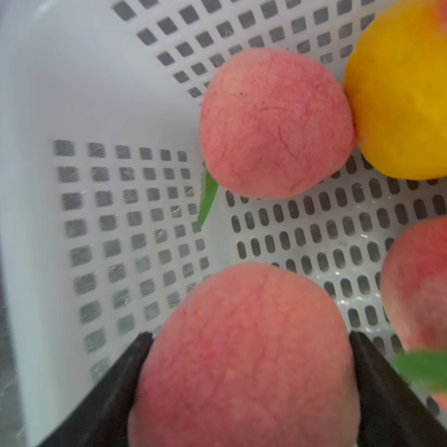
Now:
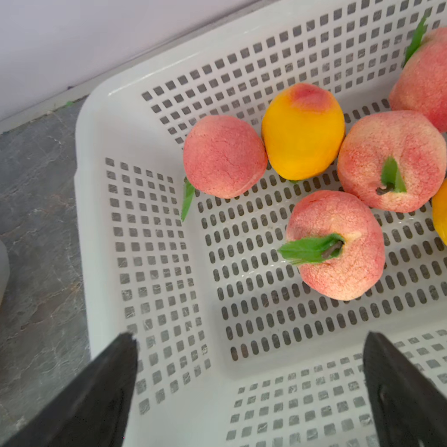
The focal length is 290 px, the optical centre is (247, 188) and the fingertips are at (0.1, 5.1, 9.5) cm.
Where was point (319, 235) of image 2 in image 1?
out of view
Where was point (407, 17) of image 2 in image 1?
out of view
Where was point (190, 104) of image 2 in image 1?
[211, 27]
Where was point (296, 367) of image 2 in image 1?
out of view
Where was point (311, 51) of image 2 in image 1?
out of view
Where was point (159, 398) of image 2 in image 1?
out of view
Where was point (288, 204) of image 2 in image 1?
[376, 210]
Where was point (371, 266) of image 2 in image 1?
out of view
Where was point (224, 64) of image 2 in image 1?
out of view
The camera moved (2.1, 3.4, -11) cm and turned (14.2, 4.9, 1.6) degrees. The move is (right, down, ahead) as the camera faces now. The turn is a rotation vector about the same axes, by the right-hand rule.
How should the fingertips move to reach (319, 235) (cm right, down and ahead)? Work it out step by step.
In image 1: out of view, so can't triangulate
Estimated depth: about 19.7 cm
Right of the camera: about 4.9 cm
Down from the camera: about 3.0 cm
Offset = (right, down, depth) - fingertips = (4.9, 3.0, 19.7) - (0.1, 5.1, 9.5) = (4.8, -2.1, 10.2) cm
Between the fingers? no
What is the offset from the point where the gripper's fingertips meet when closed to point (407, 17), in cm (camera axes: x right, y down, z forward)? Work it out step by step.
In image 1: out of view, so can't triangulate
Estimated depth: about 22.5 cm
Right of the camera: about 12.4 cm
Down from the camera: about -12.3 cm
Offset = (right, down, depth) - fingertips = (12.4, -12.3, 22.5) - (0.1, 5.1, 9.5) = (12.3, -17.4, 13.0) cm
Between the fingers? no
